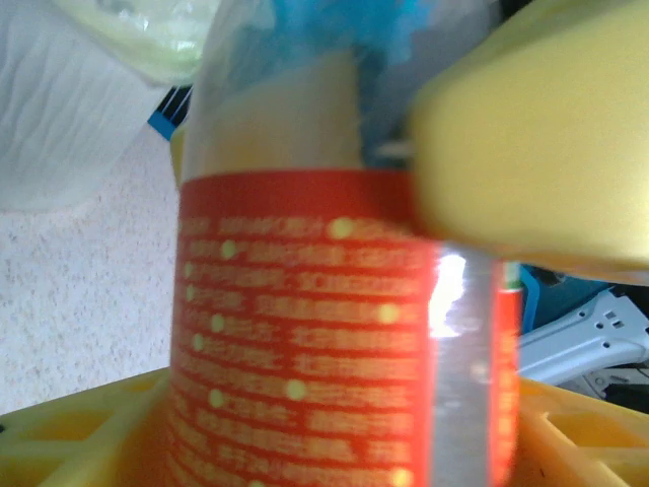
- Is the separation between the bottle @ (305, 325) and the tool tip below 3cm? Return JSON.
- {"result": false}
